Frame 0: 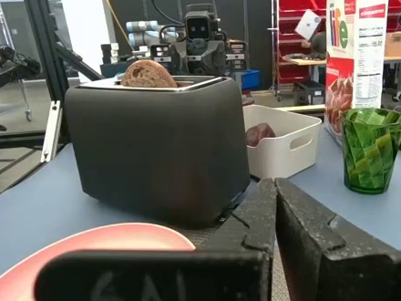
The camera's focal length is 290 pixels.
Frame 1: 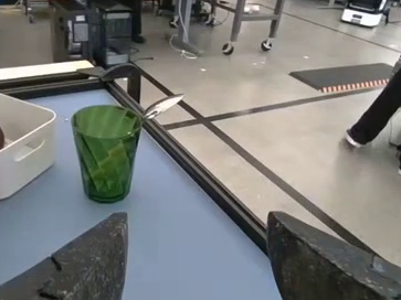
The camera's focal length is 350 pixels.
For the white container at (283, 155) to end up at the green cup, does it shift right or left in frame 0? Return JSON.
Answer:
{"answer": "right"}
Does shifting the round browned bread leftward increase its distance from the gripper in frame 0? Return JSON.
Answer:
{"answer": true}
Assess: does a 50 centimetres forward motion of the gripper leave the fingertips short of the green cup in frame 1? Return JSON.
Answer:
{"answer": false}
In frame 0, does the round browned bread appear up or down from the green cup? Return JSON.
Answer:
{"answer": "up"}
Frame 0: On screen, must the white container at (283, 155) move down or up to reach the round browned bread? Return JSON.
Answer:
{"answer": "up"}
